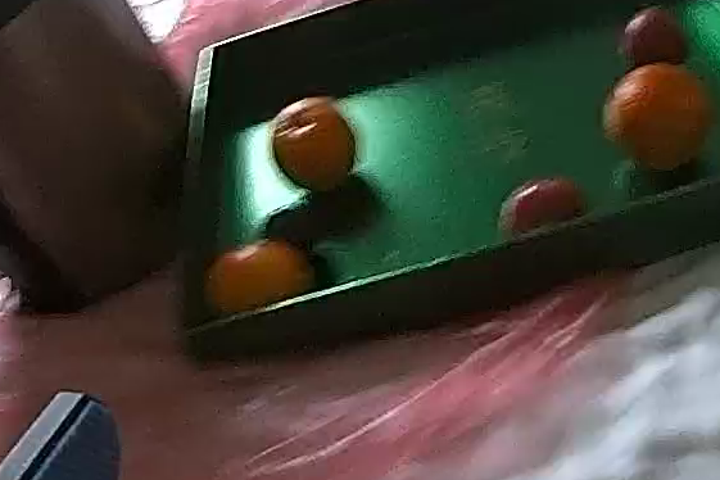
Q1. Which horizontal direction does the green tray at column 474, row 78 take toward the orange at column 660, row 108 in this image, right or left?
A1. right

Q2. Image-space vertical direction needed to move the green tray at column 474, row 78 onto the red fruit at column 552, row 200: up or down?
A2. down

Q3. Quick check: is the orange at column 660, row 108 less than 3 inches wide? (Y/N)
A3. Y

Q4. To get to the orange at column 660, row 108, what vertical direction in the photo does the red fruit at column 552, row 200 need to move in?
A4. up

